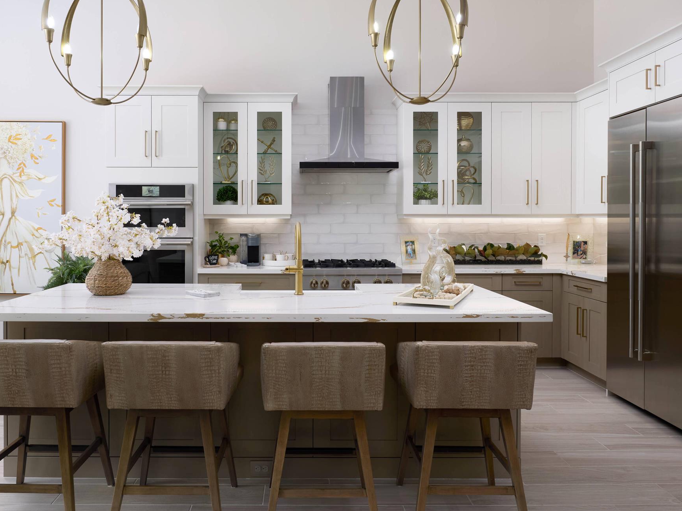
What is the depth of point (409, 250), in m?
5.435
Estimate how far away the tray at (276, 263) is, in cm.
541.6
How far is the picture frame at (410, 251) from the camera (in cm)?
545.0
